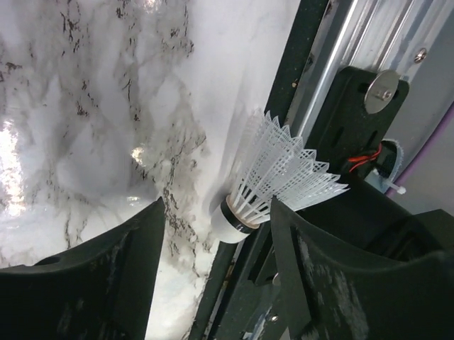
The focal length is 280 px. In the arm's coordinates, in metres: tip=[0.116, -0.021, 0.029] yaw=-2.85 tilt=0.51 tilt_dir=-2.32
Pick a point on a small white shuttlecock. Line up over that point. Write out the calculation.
Small white shuttlecock: at (273, 164)
Going straight down, the gripper lands at: (201, 184)
Gap right in the picture: about 0.034 m
Gap up in the picture: about 0.018 m
Picture right, in the arm's axes = (cos(yaw), sin(yaw)) = (cos(-2.85), sin(-2.85)) = (-0.958, -0.287)
Picture up, in the arm's axes = (-sin(yaw), cos(yaw)) = (0.287, -0.958)
Move = gap right * picture right + gap up * picture up = 0.034 * (-0.958, -0.287) + 0.018 * (0.287, -0.958) = (-0.027, -0.027) m
New position = tip + move = (0.116, -0.021) + (-0.027, -0.027) = (0.089, -0.048) m
Length of the move = sqrt((-0.027)^2 + (-0.027)^2) = 0.038 m
Lined up before moving (within 0.02 m)? 0.038 >= 0.02, so no
